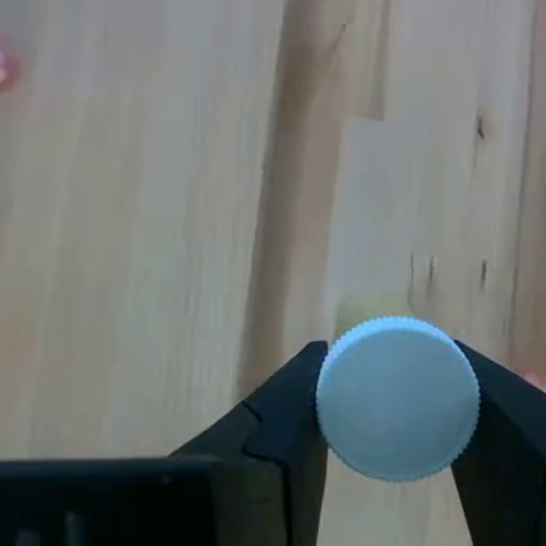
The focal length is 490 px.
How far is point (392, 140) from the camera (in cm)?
26.2
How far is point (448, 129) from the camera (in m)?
0.26
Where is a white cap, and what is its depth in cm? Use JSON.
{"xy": [398, 398], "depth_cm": 7.9}
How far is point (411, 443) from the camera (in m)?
0.08
